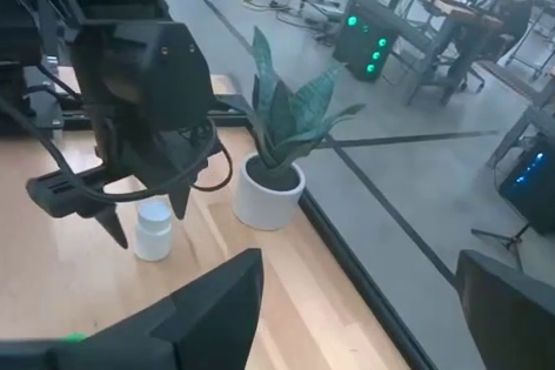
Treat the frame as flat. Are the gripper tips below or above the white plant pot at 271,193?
below

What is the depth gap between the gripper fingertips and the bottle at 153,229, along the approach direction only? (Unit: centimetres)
30 centimetres

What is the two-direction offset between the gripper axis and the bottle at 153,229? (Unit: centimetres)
20 centimetres left; 12 centimetres down

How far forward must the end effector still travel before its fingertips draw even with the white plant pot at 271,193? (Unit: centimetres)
40 centimetres

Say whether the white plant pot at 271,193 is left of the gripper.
yep

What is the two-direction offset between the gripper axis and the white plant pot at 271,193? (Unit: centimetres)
8 centimetres left; 11 centimetres down

